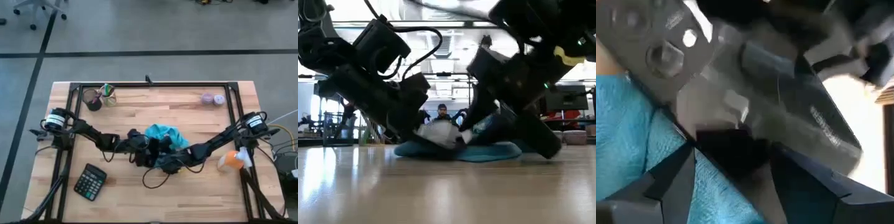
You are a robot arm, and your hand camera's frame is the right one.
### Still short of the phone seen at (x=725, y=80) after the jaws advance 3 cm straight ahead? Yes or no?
No.

